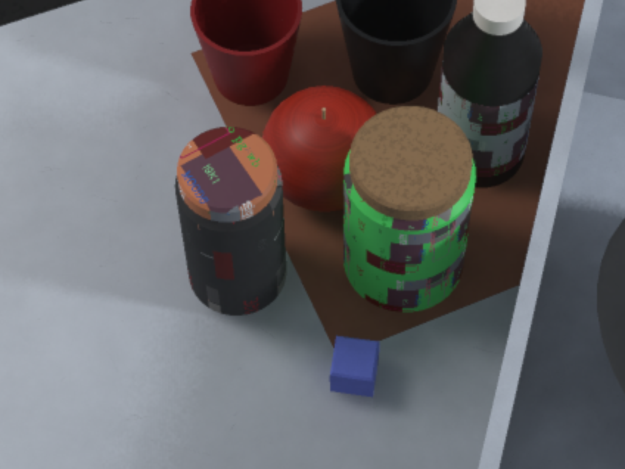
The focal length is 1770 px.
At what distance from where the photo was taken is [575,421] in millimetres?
1094

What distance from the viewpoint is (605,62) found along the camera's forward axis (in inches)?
46.14

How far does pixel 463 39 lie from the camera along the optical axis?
3.504ft

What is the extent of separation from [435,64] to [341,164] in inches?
4.79

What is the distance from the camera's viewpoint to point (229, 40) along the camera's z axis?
1.218 metres

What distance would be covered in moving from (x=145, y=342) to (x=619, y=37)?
0.362 metres

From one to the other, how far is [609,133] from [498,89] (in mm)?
149

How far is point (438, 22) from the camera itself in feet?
3.883

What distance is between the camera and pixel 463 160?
103.0 cm

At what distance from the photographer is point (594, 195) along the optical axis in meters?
1.169

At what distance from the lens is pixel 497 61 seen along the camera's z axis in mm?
1061

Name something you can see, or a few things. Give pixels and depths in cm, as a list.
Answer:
- block (354, 366): 108.6 cm
- jar (232, 220): 102.2 cm
- cup (248, 24): 121.2 cm

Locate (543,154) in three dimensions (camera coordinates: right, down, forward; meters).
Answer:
(0.154, -0.054, 1.188)

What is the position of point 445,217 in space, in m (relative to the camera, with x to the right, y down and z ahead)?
(0.078, -0.010, 1.033)
